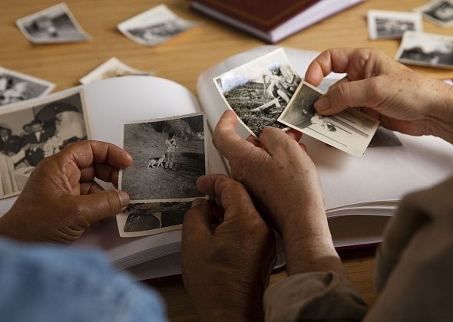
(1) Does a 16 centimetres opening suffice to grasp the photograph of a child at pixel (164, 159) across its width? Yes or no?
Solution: yes
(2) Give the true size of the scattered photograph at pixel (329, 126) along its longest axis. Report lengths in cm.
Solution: 8.6 centimetres or so.
